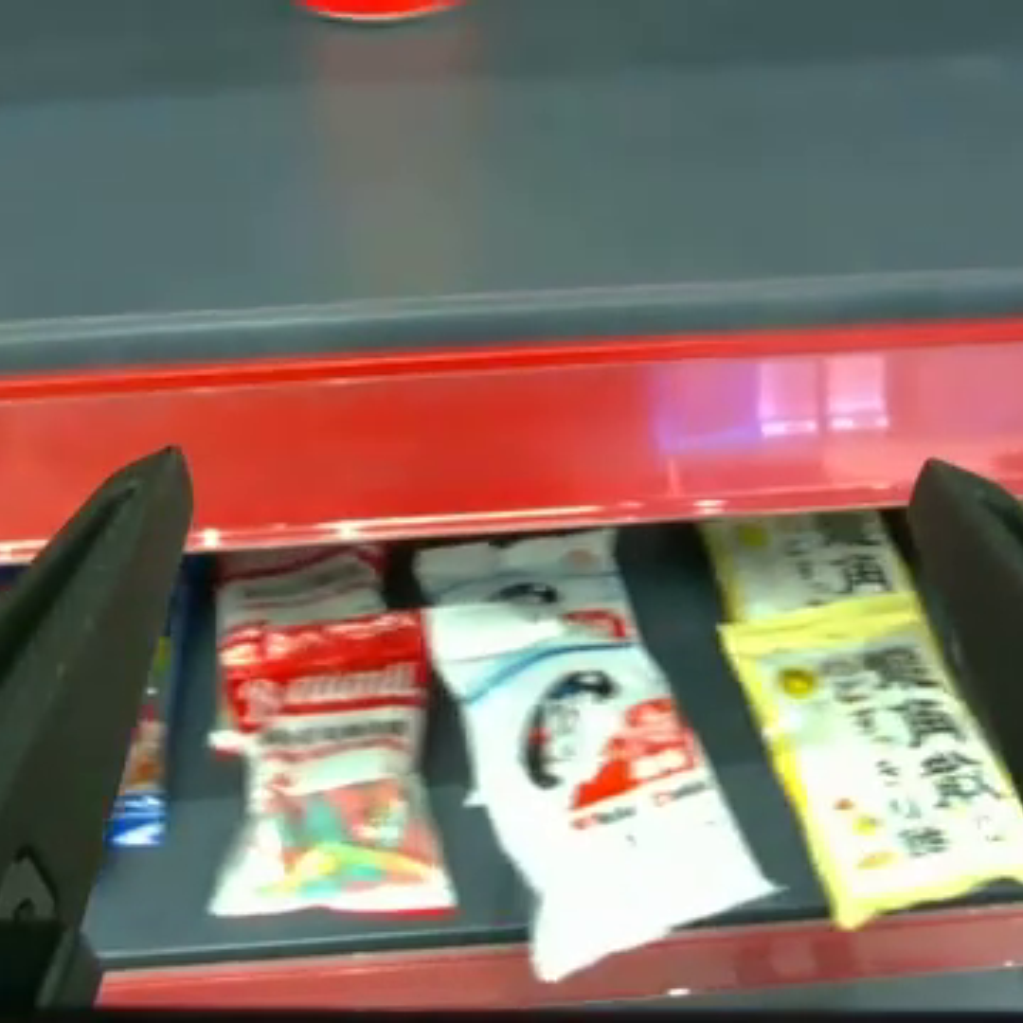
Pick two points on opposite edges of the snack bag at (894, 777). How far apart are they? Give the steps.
Actual span ~ 17.4 cm
Edge pixels: (826, 609), (942, 896)
Span in the image = sqrt((942 - 826)**2 + (896 - 609)**2) = 310 px
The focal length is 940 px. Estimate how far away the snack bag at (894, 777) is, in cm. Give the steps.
Distance = focal length * actual span / span in the image = 940 * 17.4 / 310 = 52.8 cm
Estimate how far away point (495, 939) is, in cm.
47.4
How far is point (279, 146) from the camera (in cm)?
24.4
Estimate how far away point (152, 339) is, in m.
0.189
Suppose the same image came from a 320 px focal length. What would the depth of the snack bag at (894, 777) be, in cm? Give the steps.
Distance = focal length * actual span / span in the image = 320 * 17.4 / 310 = 18.0 cm
